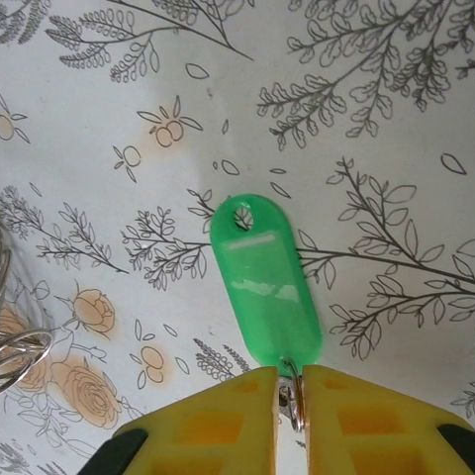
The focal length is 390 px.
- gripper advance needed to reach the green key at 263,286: 1.3 cm
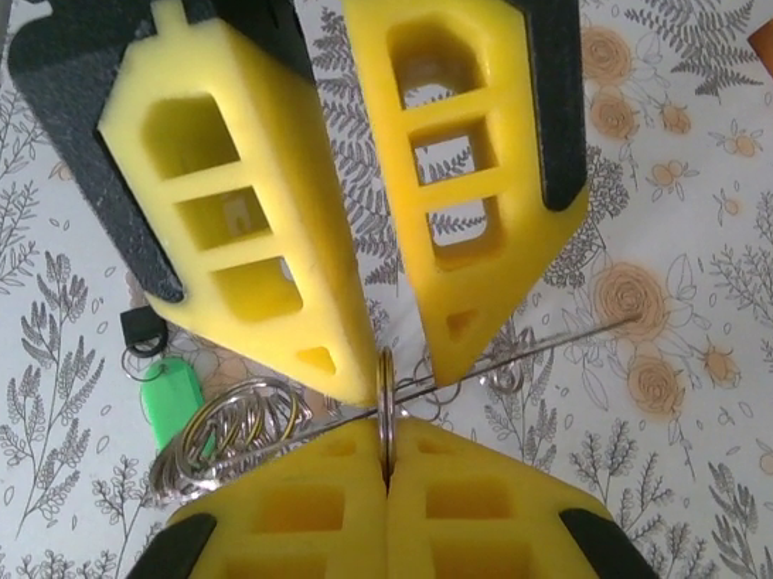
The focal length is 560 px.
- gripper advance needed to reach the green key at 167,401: 10.8 cm
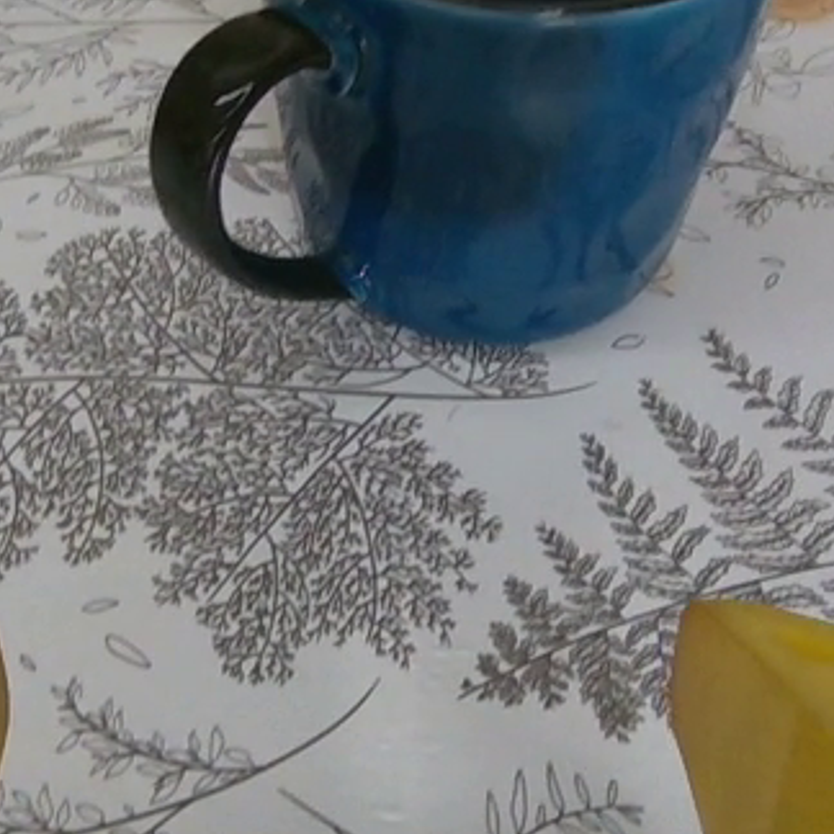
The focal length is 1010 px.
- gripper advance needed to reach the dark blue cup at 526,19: 6.8 cm
